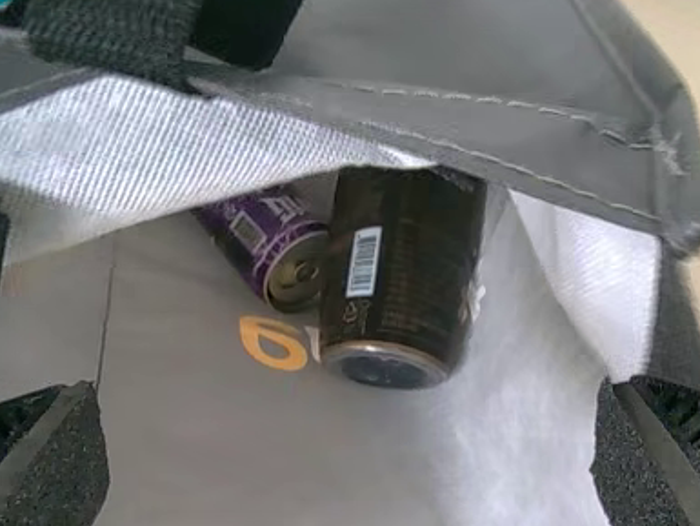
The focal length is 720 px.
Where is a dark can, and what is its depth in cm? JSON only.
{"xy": [406, 228], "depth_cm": 32.7}
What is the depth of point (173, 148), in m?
0.141
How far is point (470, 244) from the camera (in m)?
0.340
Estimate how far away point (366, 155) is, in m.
0.139
